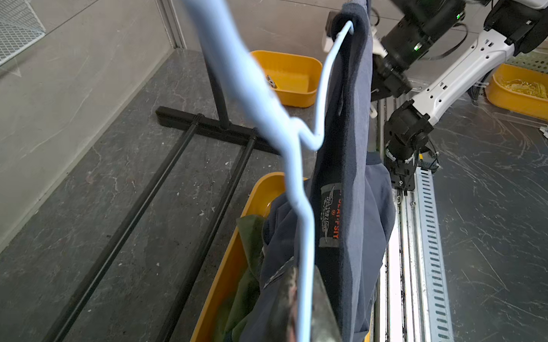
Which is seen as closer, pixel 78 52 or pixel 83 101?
pixel 78 52

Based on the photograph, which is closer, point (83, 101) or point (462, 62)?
point (462, 62)

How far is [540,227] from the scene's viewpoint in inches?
20.85

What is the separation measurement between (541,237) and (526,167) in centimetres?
18.4

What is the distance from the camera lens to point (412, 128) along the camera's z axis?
514 mm

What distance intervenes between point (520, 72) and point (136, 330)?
1182 millimetres

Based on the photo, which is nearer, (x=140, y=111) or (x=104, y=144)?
(x=104, y=144)

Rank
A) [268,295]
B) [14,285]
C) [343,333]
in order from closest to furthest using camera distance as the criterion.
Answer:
[343,333] → [268,295] → [14,285]

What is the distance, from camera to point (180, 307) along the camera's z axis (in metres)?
0.491

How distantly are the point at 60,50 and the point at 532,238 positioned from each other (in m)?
1.099

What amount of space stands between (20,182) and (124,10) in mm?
458

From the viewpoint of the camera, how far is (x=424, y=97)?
50.0 cm

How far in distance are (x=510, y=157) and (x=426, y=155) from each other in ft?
0.781

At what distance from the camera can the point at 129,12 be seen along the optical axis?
0.721 meters

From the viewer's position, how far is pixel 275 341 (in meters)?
0.069

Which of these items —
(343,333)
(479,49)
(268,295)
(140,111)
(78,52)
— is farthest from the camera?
(140,111)

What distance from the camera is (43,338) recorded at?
48.6 centimetres

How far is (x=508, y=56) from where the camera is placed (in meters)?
0.415

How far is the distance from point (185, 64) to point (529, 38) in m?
0.884

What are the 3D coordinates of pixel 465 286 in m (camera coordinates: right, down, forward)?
(0.371, 0.207, 0.483)

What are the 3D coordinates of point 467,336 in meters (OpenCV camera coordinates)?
(0.338, 0.268, 0.445)

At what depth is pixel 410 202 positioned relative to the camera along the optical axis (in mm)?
574

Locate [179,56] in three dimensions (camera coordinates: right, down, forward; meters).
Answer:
(-0.319, -0.369, 0.874)
